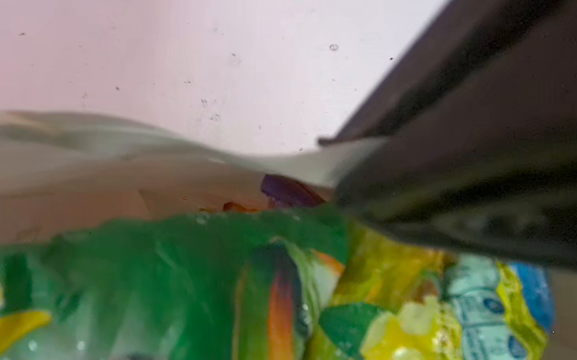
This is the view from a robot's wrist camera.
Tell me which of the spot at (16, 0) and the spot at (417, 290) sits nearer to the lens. the spot at (417, 290)
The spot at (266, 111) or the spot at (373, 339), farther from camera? the spot at (266, 111)
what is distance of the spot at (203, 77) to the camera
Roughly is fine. approximately 36cm
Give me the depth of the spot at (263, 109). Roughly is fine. approximately 35cm
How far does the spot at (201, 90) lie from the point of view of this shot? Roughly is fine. approximately 35cm
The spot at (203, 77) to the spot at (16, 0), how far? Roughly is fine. approximately 20cm
